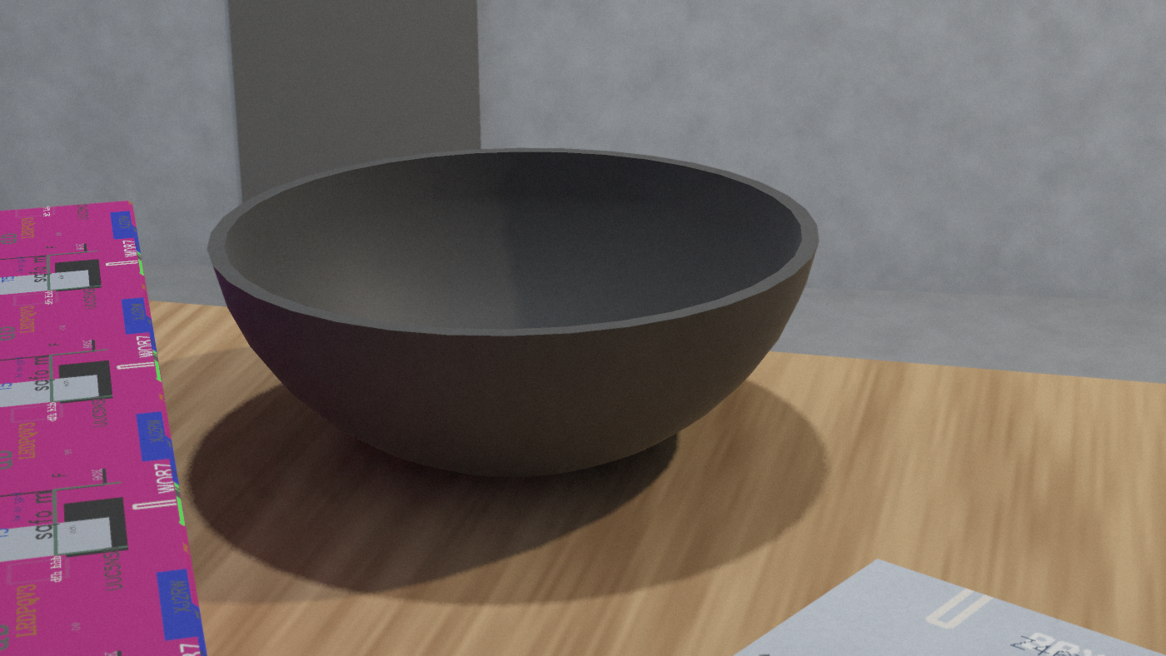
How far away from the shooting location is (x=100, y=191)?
2.864 meters

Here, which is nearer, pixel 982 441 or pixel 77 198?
pixel 982 441

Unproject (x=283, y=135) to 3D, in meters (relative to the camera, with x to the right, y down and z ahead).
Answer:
(-0.415, -0.267, 2.777)

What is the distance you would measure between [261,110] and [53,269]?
2462 mm

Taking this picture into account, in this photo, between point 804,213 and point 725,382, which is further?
point 804,213

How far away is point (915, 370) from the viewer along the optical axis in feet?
1.310

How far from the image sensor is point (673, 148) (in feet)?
8.941

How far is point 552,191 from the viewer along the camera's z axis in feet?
1.351

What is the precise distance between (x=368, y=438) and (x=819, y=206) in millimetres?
2418

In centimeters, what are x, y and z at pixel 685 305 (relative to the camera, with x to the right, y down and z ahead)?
(2.0, -0.4, 39.4)

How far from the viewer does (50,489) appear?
268 mm

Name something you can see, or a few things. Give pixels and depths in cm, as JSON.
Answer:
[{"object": "bowl", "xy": [514, 274], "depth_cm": 41.0}]

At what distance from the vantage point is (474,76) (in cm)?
270.1

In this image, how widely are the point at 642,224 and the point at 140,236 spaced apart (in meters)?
2.560

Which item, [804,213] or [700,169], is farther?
[700,169]

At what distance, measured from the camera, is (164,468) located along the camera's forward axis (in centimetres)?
27.4

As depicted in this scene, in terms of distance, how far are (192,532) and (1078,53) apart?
7.913ft

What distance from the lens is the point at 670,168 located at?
0.402 metres
